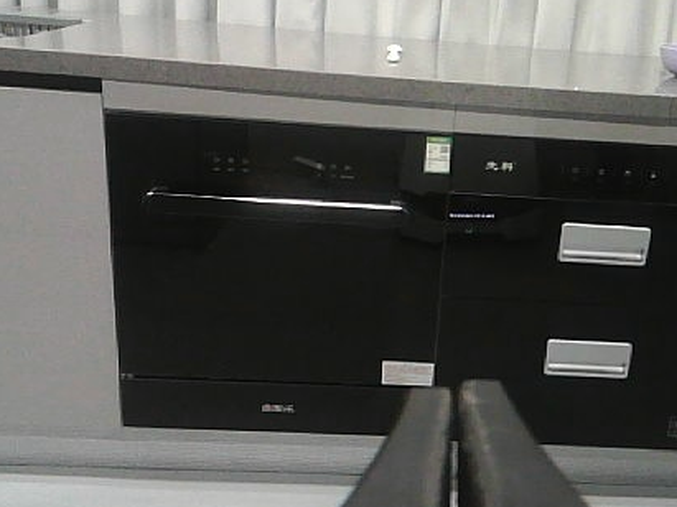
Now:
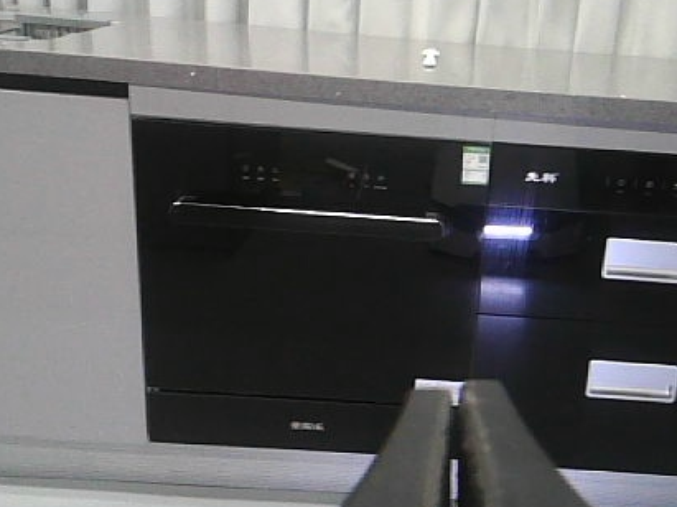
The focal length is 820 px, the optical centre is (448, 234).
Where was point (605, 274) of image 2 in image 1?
[561, 257]
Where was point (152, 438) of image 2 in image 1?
[125, 423]
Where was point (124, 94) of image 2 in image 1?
[97, 89]
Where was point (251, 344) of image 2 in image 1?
[224, 330]
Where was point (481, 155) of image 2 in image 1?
[443, 145]
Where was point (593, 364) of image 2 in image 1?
[551, 343]
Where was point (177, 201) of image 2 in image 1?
[150, 191]
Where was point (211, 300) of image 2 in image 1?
[185, 287]
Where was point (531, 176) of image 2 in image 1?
[490, 165]
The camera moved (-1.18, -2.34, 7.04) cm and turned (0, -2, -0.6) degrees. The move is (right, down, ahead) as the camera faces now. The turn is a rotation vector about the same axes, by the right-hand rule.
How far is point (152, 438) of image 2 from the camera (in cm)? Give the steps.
Match in image 1: (125, 423)
Lens distortion: small
Without the rotation = (125, 423) rotated by (0, 2, 0.6) degrees = (156, 417)
Parallax in y = 417 - 438 = -21 px
Pixels from centre = 417 - 234 = 183 px
Depth = (focal length × move down - pixels from centre × move ahead) / parallax = (820 × (-2.34) - 183 × 7.04) / (-21) = (-1918.8 - 1288.32) / (-21) = -3207.12 / (-21) = 152.7 cm
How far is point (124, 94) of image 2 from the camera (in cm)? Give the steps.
Match in image 1: (97, 89)
Lens distortion: small
Without the rotation = (97, 89) rotated by (0, 2, 0.6) degrees = (132, 88)
Parallax in x = 132 - 124 = 8 px, too small to triangulate
Depth ≈ 130.6 cm
